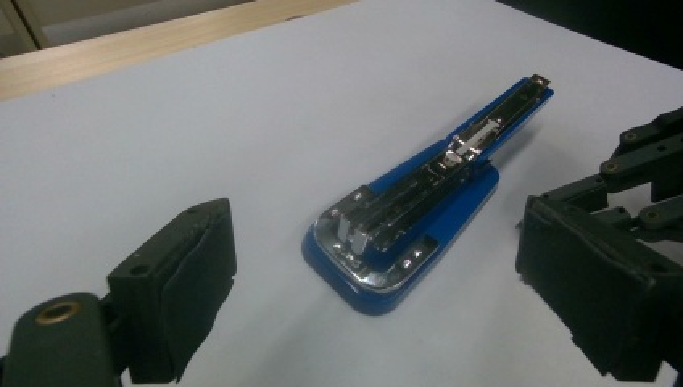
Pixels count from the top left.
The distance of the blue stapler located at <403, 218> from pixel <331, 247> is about 37 millimetres.
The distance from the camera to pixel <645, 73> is 392 millimetres.
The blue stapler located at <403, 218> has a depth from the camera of 167 millimetres.
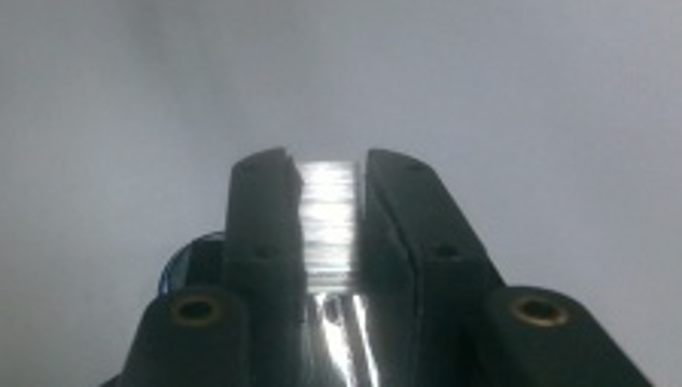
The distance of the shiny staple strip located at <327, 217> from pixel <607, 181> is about 136 millimetres.
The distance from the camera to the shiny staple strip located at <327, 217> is 94 millimetres.
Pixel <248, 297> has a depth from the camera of 73 millimetres.
